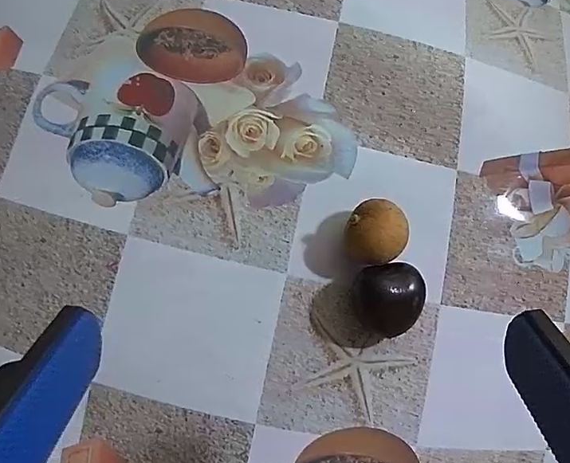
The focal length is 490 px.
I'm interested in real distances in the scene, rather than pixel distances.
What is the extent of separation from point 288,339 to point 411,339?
51mm

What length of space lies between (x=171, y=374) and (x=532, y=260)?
0.547 feet

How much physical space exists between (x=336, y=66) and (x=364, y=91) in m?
0.018

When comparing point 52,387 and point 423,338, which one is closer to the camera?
point 52,387

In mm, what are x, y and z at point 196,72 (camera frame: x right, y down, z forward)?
(-41, -72, 214)

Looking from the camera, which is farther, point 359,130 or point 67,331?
point 359,130

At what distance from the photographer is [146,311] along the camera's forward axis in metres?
0.190

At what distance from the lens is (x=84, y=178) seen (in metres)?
0.199

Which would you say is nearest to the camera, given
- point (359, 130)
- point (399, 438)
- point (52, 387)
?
point (52, 387)

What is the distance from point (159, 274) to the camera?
0.637 ft

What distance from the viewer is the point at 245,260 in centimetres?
19.9

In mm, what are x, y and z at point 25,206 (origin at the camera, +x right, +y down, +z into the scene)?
(-114, -8, 194)

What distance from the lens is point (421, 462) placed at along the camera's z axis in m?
0.186

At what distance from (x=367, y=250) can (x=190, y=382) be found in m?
0.087

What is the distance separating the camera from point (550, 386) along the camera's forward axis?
0.290 ft

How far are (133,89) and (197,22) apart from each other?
46 millimetres

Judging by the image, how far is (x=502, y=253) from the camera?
20.9 centimetres

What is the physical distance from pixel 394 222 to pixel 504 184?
0.236ft

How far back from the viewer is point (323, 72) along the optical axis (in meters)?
0.219

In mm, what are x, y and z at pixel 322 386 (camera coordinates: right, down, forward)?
(15, 63, 190)

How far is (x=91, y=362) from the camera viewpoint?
10.8cm

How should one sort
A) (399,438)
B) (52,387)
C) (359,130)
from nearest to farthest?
(52,387) < (399,438) < (359,130)

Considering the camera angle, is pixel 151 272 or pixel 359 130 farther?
pixel 359 130
